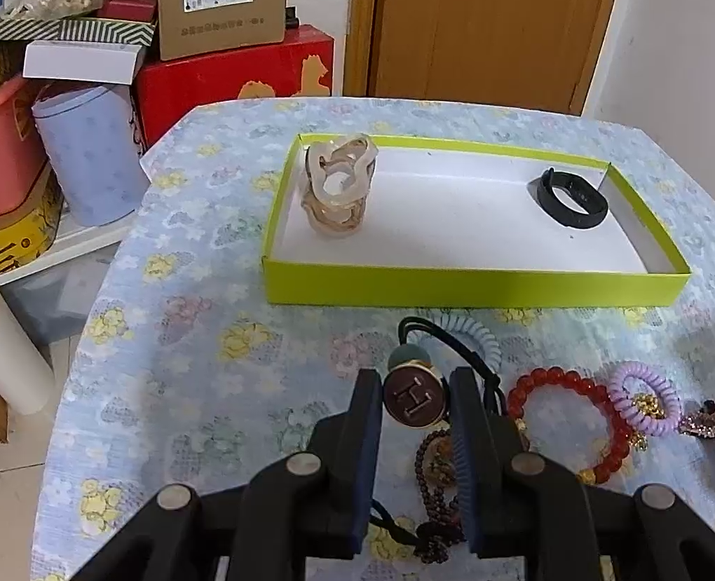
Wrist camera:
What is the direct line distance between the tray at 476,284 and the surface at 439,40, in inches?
38.5

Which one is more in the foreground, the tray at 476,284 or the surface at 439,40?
tray at 476,284

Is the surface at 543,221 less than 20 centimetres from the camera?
no

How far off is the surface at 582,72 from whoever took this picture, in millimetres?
1201

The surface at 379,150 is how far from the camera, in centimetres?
33.2

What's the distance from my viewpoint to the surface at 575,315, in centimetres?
24.6

